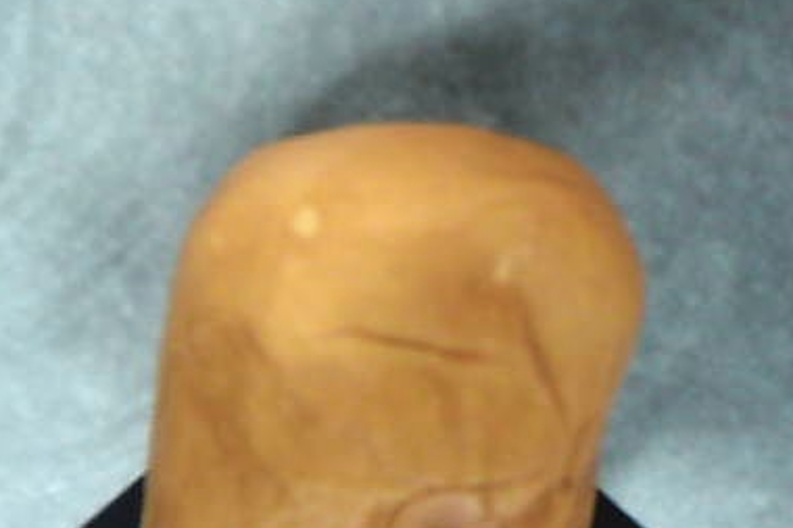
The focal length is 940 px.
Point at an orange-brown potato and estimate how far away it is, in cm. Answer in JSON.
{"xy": [391, 403], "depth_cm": 7.7}
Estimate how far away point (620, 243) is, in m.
0.09
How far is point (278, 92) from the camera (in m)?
0.12
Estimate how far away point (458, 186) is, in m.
0.08
